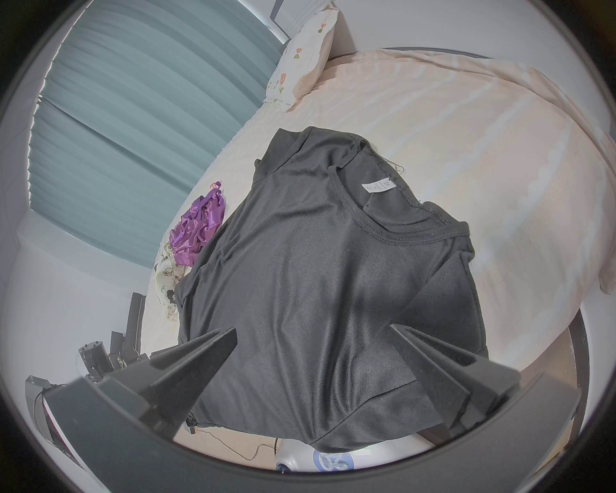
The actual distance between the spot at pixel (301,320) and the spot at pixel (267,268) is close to 97 millimeters.
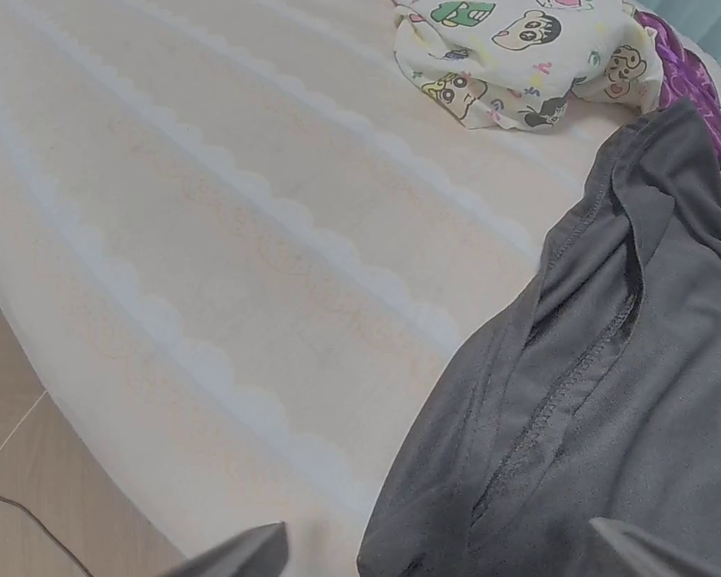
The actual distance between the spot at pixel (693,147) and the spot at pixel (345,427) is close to 345 millimeters.
